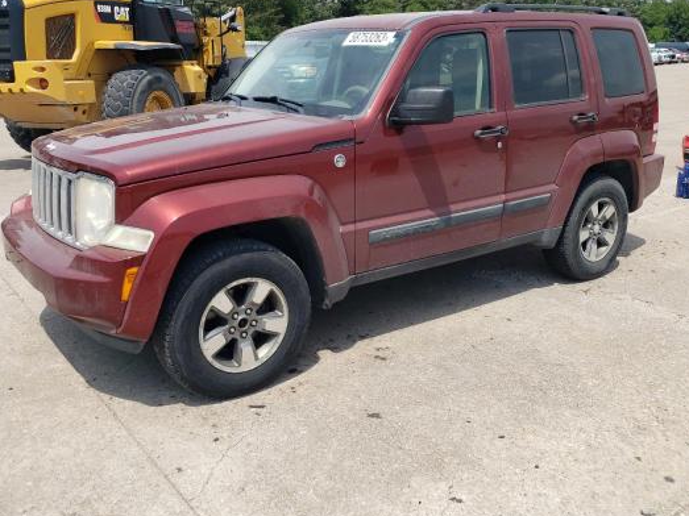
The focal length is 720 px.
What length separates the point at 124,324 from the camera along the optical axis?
325 centimetres

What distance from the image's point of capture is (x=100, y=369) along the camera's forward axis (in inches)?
155

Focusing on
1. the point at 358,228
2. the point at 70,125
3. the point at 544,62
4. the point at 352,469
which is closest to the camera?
the point at 352,469

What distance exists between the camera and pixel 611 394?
3.72 m

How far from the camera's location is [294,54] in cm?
474

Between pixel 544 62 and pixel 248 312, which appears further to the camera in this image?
pixel 544 62

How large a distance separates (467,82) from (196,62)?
27.1ft

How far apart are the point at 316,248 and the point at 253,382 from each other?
76cm

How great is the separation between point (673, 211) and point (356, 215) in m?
5.16

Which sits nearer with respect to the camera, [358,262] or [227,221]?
[227,221]

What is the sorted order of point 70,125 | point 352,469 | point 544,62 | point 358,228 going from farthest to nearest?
point 70,125 > point 544,62 > point 358,228 > point 352,469

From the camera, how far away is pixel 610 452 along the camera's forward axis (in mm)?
3209

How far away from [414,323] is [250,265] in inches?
59.3

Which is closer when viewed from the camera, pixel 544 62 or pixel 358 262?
pixel 358 262

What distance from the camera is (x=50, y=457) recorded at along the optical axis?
3.11 metres

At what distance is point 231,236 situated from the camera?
360 centimetres

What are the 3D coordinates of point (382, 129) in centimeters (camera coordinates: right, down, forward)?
(21, -71, 397)

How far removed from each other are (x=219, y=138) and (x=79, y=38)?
266 inches

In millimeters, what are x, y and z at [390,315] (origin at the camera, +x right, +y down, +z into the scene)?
(305, 379, 4771)

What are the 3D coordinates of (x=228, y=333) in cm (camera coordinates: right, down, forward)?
(-58, 38, 356)

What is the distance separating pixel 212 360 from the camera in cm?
352

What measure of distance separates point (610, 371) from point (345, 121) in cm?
199

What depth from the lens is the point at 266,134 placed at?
364cm
